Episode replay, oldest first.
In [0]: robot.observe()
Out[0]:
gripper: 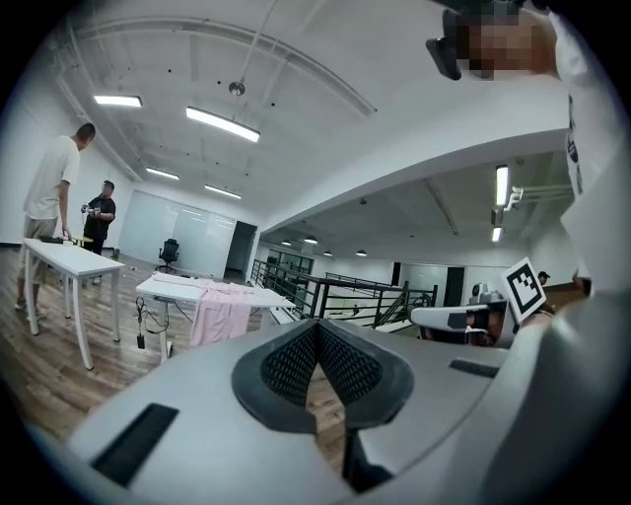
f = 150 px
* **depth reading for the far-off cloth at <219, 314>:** 2.7 feet.
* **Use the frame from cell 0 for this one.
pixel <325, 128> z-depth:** 7.3 feet.
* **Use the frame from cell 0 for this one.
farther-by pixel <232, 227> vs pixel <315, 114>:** 10.4 feet.
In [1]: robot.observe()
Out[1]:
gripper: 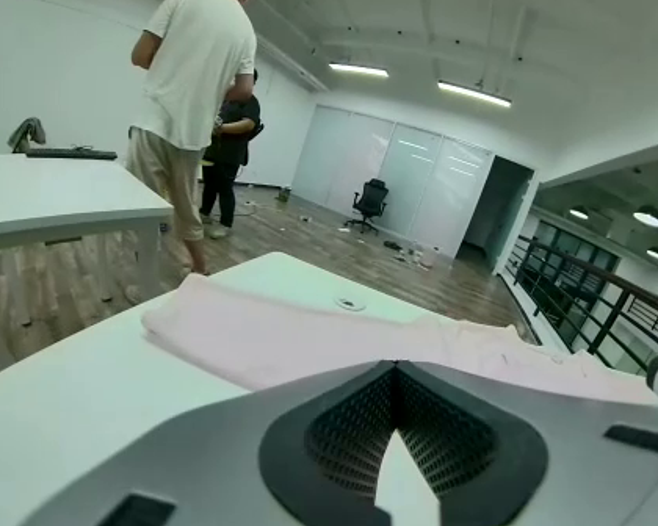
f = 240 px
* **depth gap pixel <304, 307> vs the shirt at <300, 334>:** 0.2 feet.
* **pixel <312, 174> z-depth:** 19.1 feet.
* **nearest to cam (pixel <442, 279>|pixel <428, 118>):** Pixel <442, 279>.
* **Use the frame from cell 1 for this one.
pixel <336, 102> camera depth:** 17.0 feet.
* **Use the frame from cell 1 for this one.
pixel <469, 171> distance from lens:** 13.4 feet.
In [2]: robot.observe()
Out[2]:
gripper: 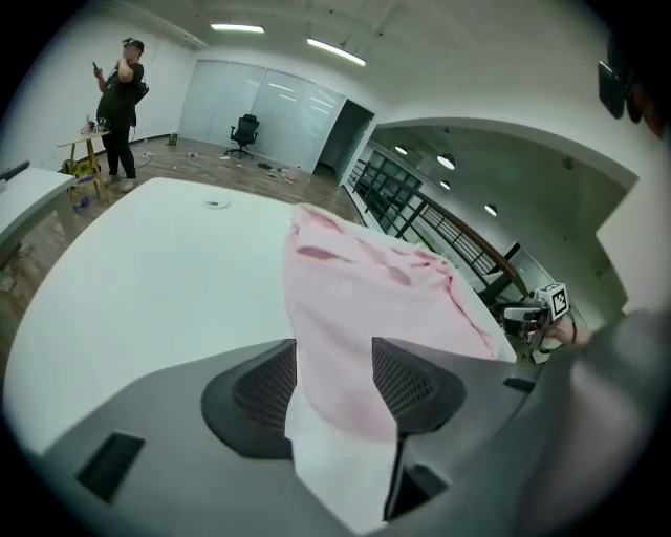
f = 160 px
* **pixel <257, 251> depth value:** 0.7 feet.
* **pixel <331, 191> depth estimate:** 12.2 feet.
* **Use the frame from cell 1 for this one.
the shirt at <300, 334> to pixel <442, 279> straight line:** 10.4 feet.
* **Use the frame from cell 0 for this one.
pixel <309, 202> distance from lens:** 8.7 feet.
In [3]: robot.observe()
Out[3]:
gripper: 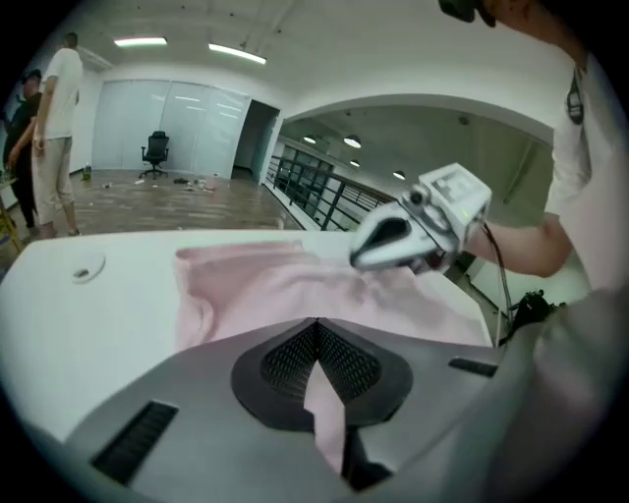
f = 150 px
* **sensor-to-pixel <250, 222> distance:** 7.6 feet.
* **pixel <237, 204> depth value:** 9.3 feet.
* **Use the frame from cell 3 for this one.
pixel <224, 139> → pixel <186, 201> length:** 8.0 feet.
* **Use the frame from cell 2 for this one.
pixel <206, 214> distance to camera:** 0.7 feet.
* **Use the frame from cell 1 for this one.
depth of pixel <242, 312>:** 1.1 feet.
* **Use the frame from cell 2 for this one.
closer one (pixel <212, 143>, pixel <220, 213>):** Pixel <220, 213>.
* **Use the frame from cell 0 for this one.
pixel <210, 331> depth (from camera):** 2.6 feet.
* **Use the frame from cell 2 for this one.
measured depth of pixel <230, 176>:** 6.7 feet.
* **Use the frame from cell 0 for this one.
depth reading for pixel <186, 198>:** 13.2 feet.
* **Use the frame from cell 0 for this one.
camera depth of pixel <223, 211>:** 16.0 feet.
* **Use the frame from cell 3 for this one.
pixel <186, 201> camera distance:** 7.3 feet.
